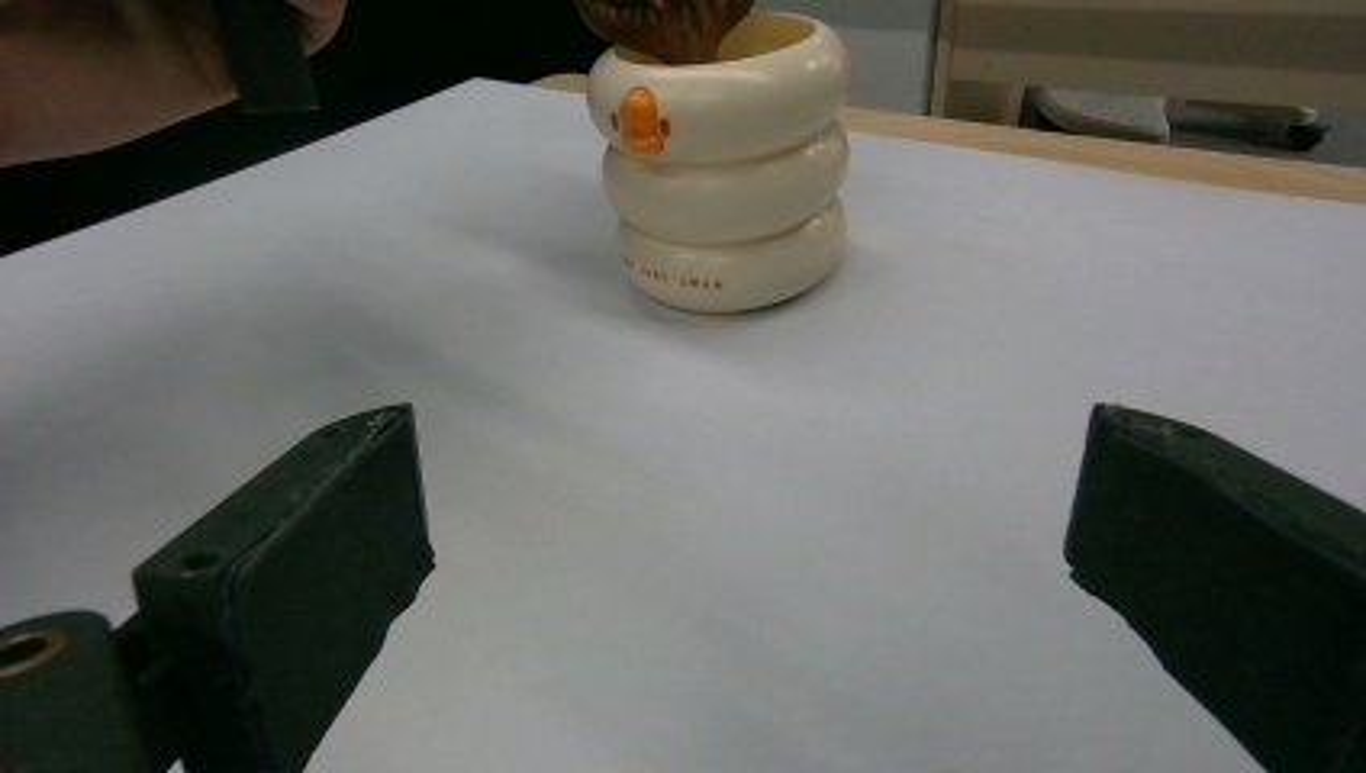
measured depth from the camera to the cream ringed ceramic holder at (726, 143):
25 centimetres
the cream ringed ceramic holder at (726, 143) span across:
10 centimetres
